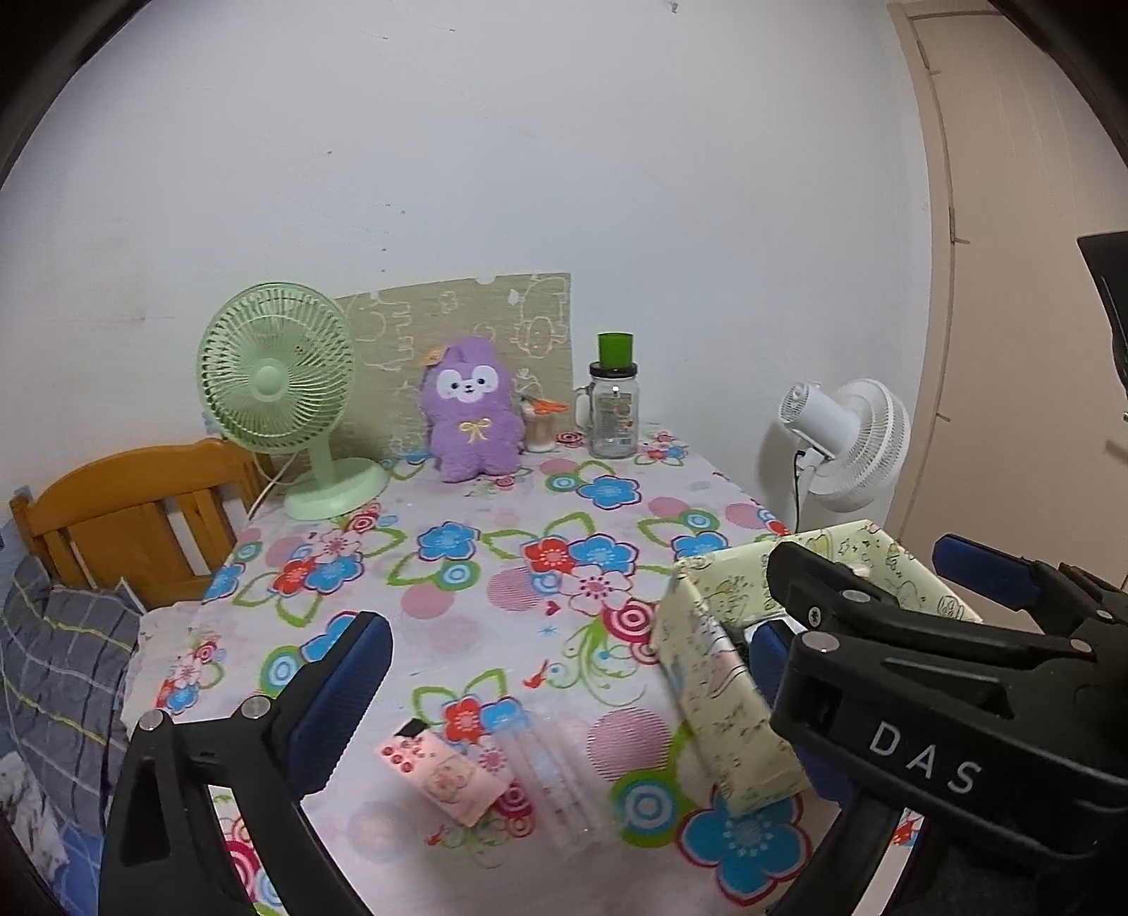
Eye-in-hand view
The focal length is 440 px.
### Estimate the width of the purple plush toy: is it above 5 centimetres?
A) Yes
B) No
A

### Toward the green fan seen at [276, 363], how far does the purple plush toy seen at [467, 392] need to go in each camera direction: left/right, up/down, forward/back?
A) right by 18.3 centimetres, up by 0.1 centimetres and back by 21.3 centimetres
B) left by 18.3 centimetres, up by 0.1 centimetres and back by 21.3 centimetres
B

